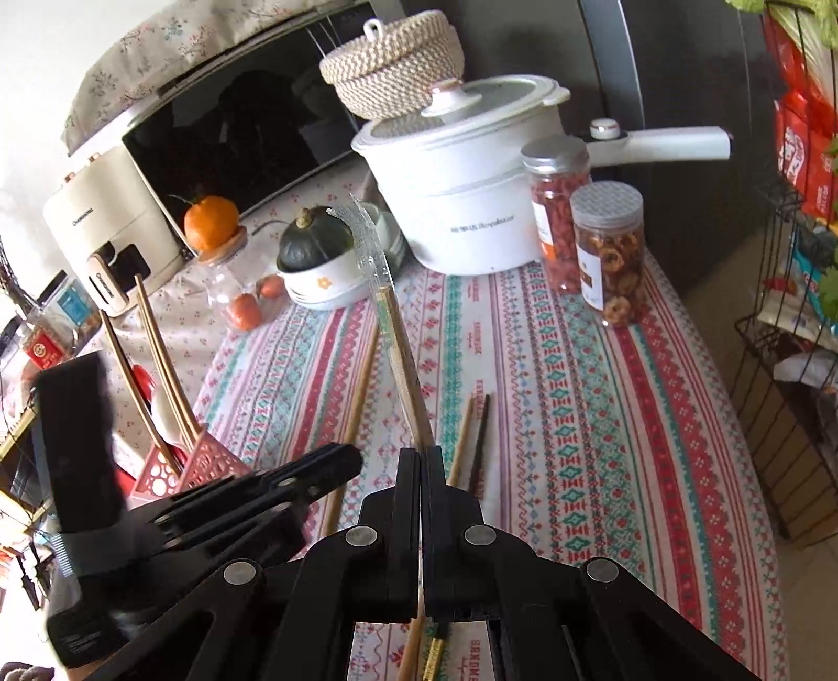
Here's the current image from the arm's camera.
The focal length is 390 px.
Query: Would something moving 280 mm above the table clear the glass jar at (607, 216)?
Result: yes
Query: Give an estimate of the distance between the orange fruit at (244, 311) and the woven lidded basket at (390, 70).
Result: 388 mm
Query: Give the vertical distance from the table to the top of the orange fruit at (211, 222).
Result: 195 mm
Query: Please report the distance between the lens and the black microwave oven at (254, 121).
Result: 493 mm
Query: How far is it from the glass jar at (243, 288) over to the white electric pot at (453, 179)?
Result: 365 mm
